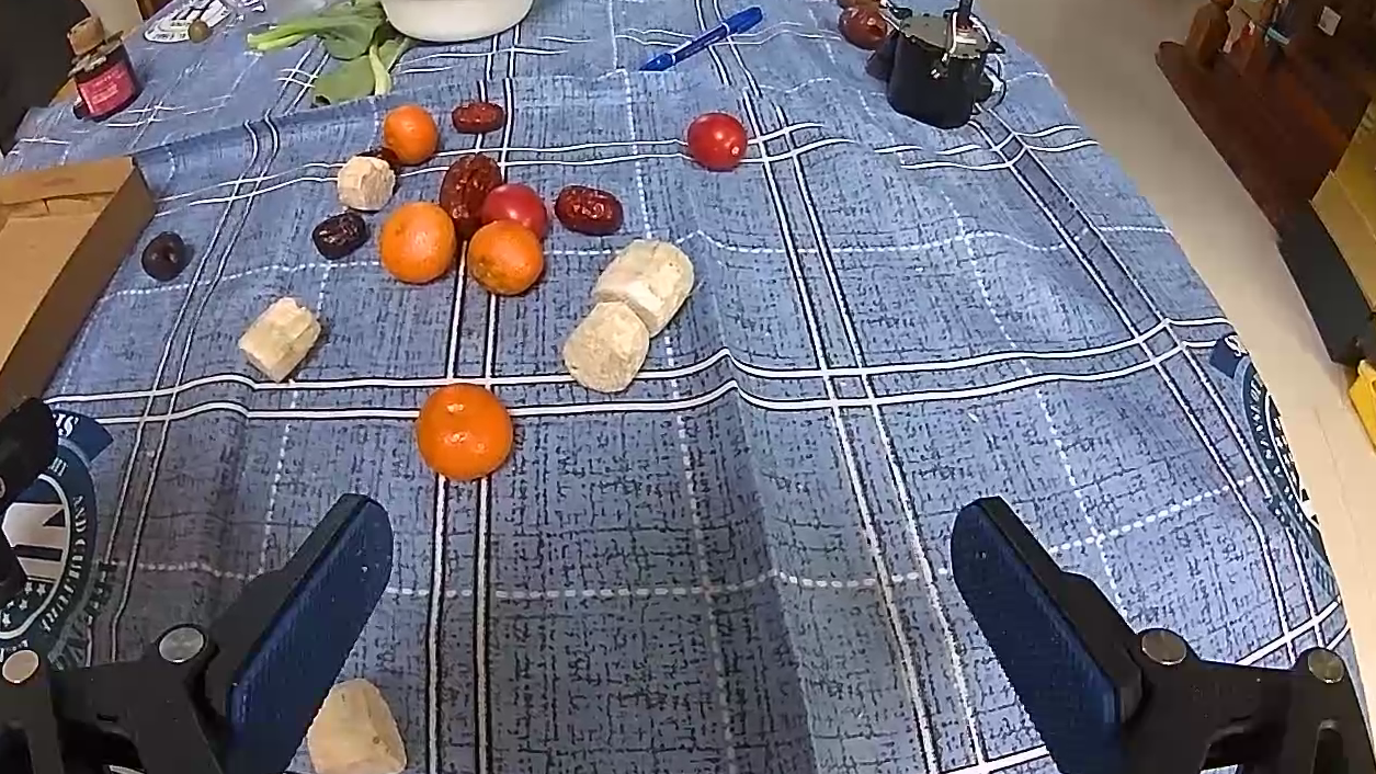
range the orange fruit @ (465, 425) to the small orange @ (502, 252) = 82 millimeters.
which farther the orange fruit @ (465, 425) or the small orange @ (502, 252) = The small orange.
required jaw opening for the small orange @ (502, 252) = 33 millimeters.
